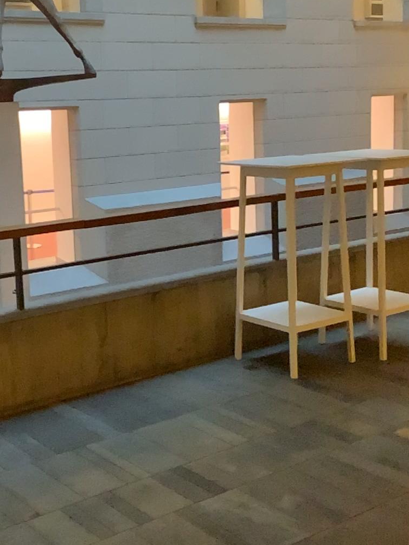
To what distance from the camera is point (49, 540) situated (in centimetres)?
310

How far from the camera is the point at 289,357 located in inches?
188

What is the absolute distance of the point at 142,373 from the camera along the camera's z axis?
16.2 feet

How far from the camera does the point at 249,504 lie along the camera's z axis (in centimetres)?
337

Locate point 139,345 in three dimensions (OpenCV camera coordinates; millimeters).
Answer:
(-369, 412, 4889)

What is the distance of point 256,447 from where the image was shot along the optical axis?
3.90 m

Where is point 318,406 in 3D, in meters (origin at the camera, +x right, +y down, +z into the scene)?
(0.56, 0.66, 4.38)

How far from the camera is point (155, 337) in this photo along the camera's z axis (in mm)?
4951

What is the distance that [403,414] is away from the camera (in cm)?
423

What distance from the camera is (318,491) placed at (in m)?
3.47

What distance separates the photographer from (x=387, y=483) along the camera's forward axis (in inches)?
139
